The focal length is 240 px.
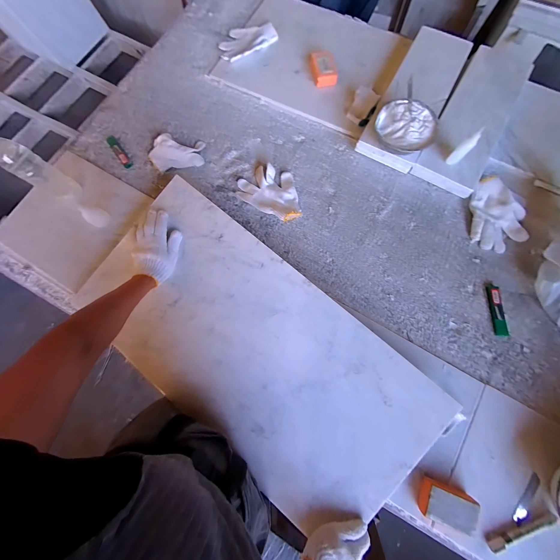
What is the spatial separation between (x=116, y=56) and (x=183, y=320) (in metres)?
2.342

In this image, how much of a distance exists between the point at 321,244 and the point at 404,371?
0.339 metres

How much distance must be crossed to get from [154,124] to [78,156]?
8.86 inches

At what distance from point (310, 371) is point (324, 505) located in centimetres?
26.4

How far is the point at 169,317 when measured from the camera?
53.7 centimetres

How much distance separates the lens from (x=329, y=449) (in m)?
0.487

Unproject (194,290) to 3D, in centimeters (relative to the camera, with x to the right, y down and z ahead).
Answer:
(-19.4, 2.3, 53.4)

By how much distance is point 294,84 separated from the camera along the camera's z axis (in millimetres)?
702

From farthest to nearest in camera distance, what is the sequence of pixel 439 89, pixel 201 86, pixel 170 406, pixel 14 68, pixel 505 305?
pixel 14 68 > pixel 201 86 > pixel 439 89 > pixel 505 305 > pixel 170 406

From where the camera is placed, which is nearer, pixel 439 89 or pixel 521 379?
pixel 521 379

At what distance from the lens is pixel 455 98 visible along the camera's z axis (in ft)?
2.061

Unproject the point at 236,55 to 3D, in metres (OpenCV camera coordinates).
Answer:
(-0.133, -0.681, 0.718)

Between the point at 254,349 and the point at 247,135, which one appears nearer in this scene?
the point at 254,349

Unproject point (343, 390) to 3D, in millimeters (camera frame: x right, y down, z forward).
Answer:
(133, 230, 492)

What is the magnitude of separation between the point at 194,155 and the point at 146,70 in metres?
0.378

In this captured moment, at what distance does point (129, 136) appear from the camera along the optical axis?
0.692 meters

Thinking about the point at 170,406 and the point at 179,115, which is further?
the point at 179,115

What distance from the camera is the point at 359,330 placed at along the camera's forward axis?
49.3cm

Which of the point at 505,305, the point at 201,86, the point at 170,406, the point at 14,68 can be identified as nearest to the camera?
the point at 170,406

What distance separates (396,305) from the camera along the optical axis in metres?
0.564

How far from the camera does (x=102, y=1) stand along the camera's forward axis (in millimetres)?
1668

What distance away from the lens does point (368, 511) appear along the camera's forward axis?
0.463 m

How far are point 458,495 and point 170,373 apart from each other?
0.642 metres
